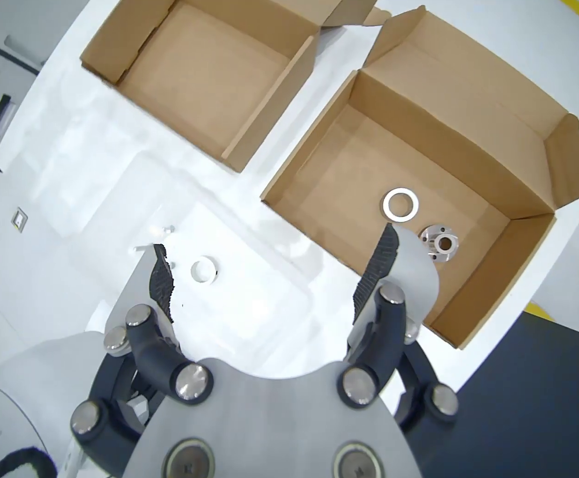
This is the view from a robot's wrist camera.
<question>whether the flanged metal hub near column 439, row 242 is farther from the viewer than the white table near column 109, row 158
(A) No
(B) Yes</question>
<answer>A</answer>
